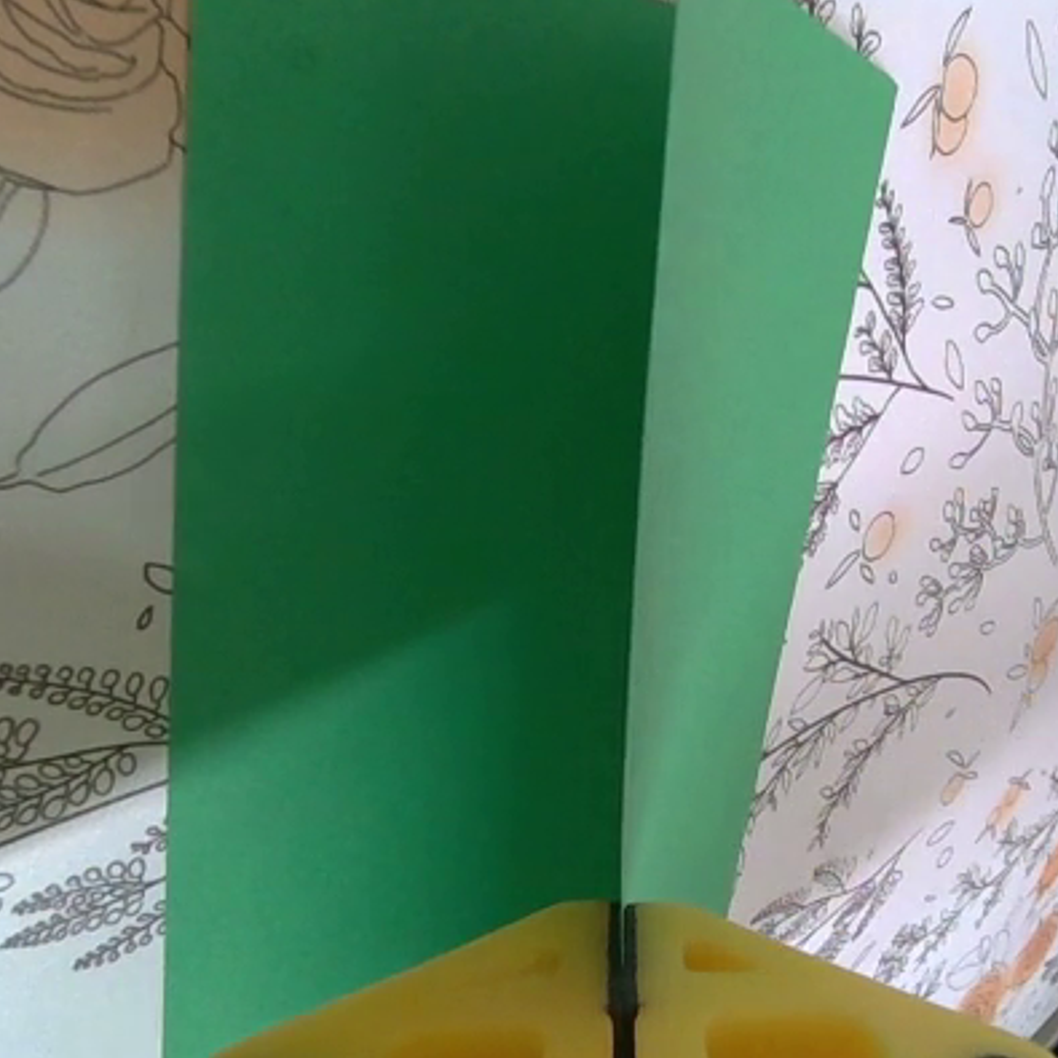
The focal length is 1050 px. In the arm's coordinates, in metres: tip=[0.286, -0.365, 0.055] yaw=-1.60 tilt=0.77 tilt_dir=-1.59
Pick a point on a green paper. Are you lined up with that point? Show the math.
Green paper: pixel (783, 116)
Going straight down, the gripper lands at: (391, 770)
Offset right in the picture ≈ 0.059 m
Offset up in the picture ≈ 0.066 m
Picture right, in the arm's axes = (cos(yaw), sin(yaw)) = (cos(-1.60), sin(-1.60)) = (-0.029, -1.000)
Picture up, in the arm's axes = (-sin(yaw), cos(yaw)) = (1.000, -0.029)
Move = offset right × picture right + offset up × picture up = 0.059 × (-0.029, -1.000) + 0.066 × (1.000, -0.029) = (0.064, -0.061) m
Target = tip + move = (0.286, -0.365) + (0.064, -0.061) = (0.350, -0.426) m
Distance to move = √(0.064² + (-0.061)²) = 0.088 m
Lined up (within 0.02 m)? 0.088 ≥ 0.02, so no
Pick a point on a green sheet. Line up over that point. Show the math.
Green sheet: pixel (424, 223)
Going straight down, the gripper lands at: (391, 770)
Offset right in the picture ≈ 0.010 m
Offset up in the picture ≈ 0.058 m
Picture right, in the arm's axes = (cos(yaw), sin(yaw)) = (cos(-1.60), sin(-1.60)) = (-0.029, -1.000)
Picture up, in the arm's axes = (-sin(yaw), cos(yaw)) = (1.000, -0.029)
Move = offset right × picture right + offset up × picture up = 0.010 × (-0.029, -1.000) + 0.058 × (1.000, -0.029) = (0.058, -0.012) m
Target = tip + move = (0.286, -0.365) + (0.058, -0.012) = (0.344, -0.377) m
Distance to move = √(0.058² + (-0.012)²) = 0.059 m
Already lined up (within 0.02 m)? 0.059 ≥ 0.02, so no
